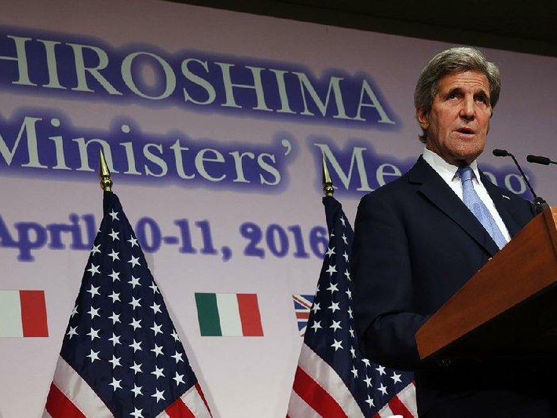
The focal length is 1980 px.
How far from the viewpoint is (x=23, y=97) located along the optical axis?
856cm

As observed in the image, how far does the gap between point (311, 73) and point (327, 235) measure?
45.8 inches

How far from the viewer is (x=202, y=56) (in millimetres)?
9595

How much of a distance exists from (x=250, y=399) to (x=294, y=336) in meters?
0.47

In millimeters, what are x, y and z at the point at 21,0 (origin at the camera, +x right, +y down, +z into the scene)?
(-1177, -955, 9063)

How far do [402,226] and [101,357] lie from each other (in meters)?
3.35

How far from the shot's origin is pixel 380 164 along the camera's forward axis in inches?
386

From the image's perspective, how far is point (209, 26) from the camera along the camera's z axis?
385 inches

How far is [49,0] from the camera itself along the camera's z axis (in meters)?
9.15

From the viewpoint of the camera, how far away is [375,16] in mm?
11210

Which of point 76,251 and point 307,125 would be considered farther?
point 307,125

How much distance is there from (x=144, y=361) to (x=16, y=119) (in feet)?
5.33

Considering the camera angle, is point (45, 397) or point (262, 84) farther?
point (262, 84)

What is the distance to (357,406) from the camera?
775 centimetres

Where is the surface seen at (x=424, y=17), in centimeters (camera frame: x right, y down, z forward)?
(84, -109, 1132)

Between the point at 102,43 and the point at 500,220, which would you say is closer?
the point at 500,220

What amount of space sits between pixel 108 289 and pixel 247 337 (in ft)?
3.36

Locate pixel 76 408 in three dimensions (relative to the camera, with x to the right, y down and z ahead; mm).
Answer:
(-717, 710, 7031)

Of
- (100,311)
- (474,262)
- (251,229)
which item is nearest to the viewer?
(474,262)

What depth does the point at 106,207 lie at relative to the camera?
7892 mm

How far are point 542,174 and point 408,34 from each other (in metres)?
1.30

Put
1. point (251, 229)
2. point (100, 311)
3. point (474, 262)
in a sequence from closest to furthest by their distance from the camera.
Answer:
point (474, 262) < point (100, 311) < point (251, 229)

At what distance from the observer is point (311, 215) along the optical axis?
921 cm
